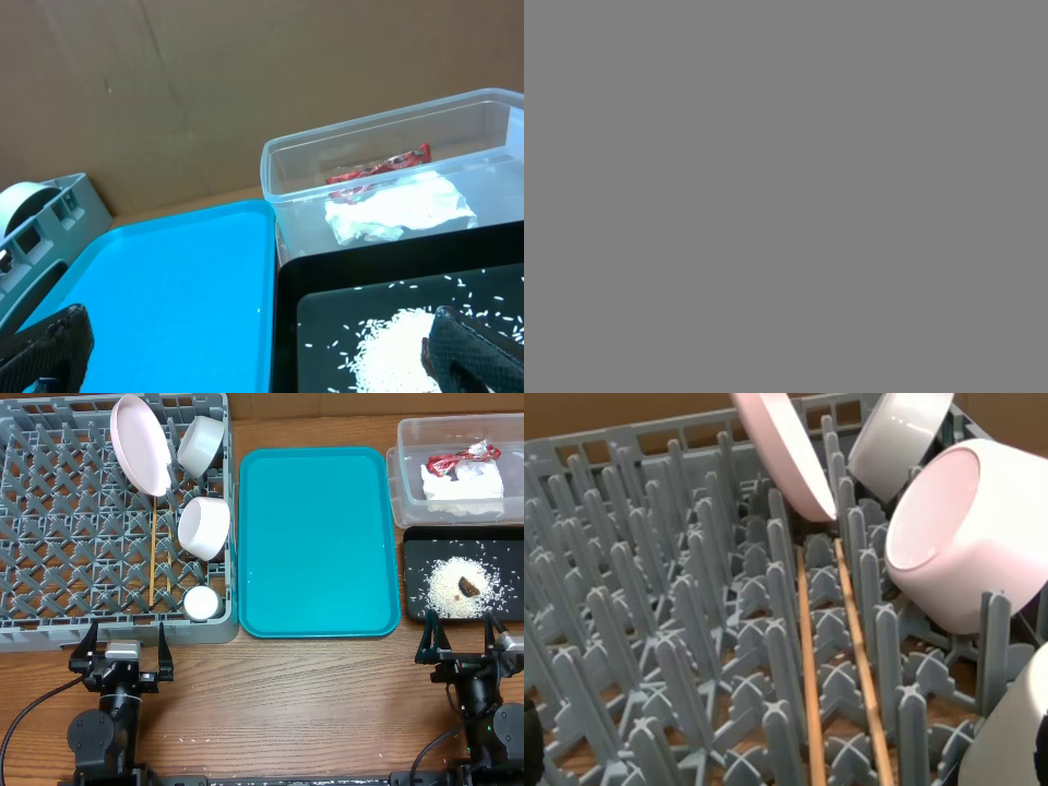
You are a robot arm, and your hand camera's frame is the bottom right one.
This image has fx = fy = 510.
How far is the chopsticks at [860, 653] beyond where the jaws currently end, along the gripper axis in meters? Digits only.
0.181
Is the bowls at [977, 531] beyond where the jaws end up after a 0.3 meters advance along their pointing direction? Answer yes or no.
No.
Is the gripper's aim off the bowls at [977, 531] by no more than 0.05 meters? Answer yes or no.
No.
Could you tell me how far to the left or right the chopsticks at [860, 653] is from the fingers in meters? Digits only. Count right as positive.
0.043
